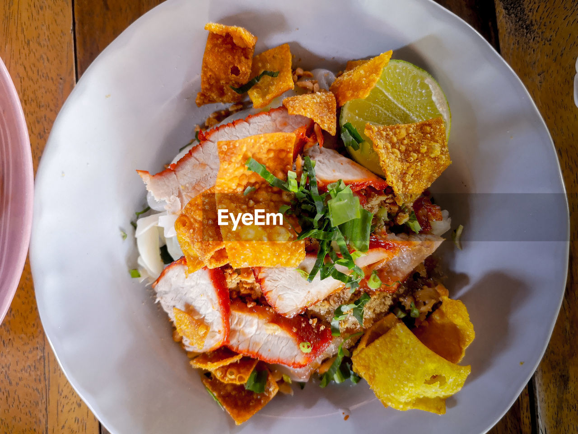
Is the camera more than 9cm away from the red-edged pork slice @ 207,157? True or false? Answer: True
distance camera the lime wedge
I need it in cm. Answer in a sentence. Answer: It's 19.8cm away.
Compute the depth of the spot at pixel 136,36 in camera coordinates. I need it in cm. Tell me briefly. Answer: Around 19.9cm.
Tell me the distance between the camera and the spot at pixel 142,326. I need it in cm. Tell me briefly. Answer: Maybe 21.6cm.
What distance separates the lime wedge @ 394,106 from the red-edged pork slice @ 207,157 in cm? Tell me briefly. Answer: Around 7.9cm, point to point.
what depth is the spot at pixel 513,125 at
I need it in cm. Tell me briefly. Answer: 20.3cm.
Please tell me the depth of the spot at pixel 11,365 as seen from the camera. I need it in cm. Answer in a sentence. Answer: I'd say 21.9cm.
